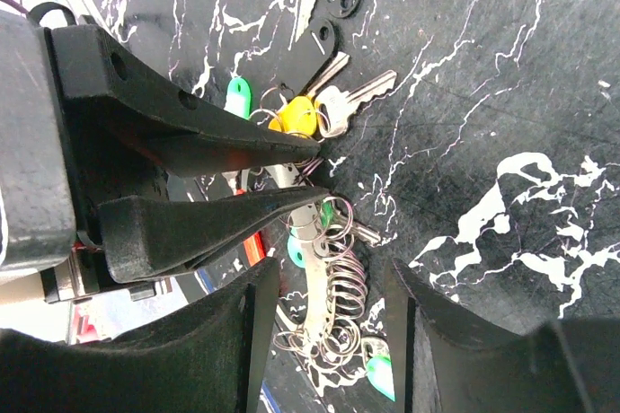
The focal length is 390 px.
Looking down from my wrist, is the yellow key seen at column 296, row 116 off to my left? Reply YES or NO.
YES
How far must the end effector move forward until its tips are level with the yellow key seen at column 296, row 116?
about 3.8 in
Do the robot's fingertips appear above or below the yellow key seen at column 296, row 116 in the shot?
below
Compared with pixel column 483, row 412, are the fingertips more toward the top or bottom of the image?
top
